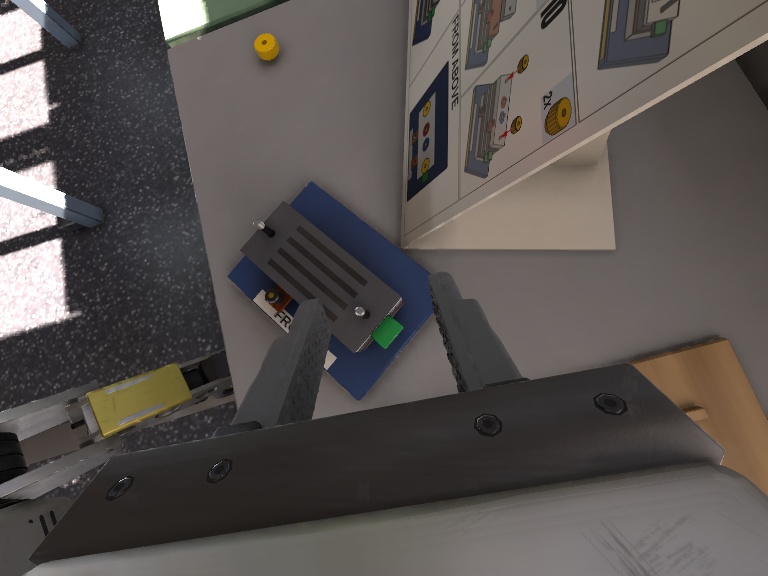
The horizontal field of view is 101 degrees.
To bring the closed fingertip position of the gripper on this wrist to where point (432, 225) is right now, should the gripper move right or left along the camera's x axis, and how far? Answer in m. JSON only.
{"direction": "right", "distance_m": 0.042}

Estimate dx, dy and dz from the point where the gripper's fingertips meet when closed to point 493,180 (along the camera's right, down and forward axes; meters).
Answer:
(0.069, -0.072, 0.038)

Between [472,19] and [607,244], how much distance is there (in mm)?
214

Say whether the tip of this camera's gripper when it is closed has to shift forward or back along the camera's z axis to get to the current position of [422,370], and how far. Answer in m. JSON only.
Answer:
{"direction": "forward", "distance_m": 0.137}

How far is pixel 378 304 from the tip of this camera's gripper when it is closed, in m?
0.091

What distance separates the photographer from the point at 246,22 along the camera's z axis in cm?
38.5

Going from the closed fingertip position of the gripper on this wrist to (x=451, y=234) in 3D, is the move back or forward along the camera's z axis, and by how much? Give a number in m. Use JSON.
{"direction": "forward", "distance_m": 0.152}

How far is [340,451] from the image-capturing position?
0.058 metres

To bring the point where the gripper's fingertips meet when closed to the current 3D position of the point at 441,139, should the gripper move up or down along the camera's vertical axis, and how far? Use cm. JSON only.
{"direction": "up", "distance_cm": 12.7}

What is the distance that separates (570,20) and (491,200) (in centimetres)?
16.1

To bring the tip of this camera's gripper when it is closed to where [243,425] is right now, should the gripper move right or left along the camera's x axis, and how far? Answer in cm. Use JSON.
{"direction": "left", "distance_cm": 3.3}

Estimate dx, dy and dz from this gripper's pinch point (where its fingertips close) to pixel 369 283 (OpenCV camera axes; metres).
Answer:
(-0.008, -0.011, 0.094)

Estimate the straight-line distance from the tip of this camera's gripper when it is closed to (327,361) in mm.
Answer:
155

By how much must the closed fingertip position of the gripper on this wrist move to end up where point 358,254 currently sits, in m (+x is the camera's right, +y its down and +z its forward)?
(-0.021, -0.040, 0.149)

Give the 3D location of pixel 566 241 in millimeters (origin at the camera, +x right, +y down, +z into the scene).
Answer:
(167, -43, 290)

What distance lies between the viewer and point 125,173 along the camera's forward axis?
50.90 inches

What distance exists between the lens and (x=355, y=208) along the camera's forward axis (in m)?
0.325

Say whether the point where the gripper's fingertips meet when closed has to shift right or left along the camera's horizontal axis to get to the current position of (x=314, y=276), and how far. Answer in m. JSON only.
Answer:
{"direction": "left", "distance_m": 0.053}

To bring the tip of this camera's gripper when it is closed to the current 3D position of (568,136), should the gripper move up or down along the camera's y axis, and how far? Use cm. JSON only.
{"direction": "up", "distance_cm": 7.7}

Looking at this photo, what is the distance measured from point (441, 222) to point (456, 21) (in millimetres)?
163
